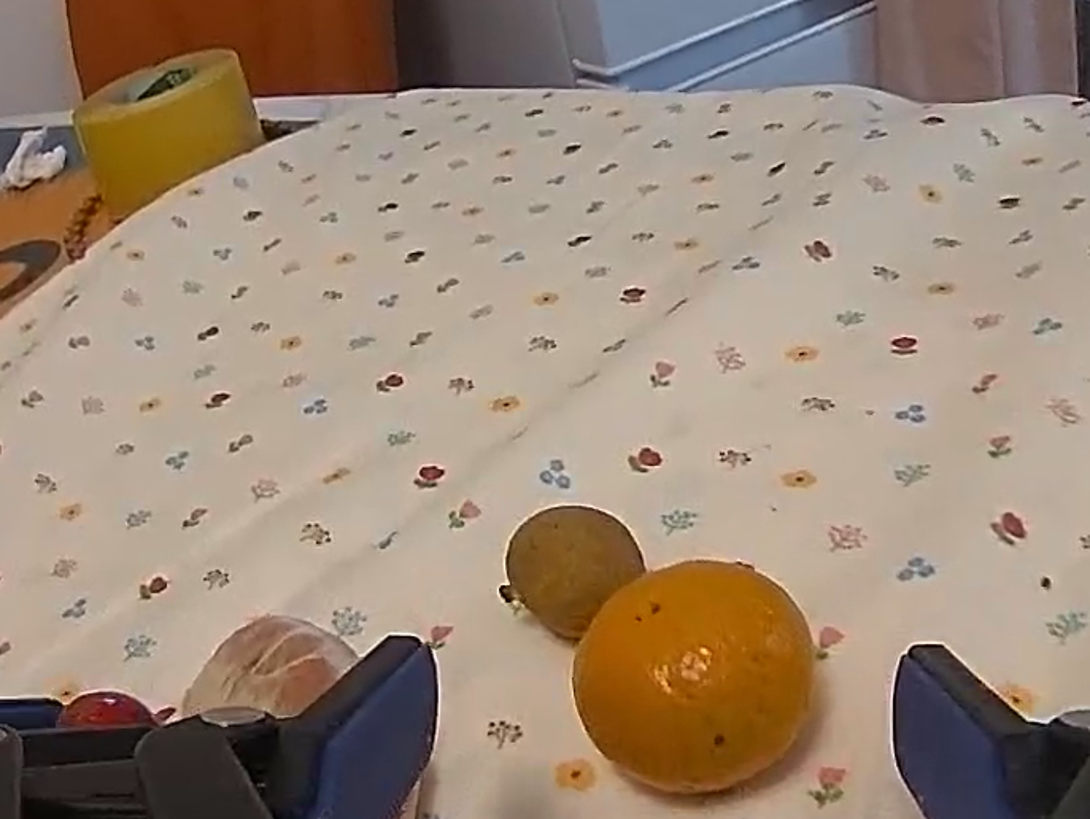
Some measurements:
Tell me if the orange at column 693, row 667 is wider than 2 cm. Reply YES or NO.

YES

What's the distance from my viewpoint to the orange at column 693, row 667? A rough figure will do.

Roughly 19 cm from the viewpoint.

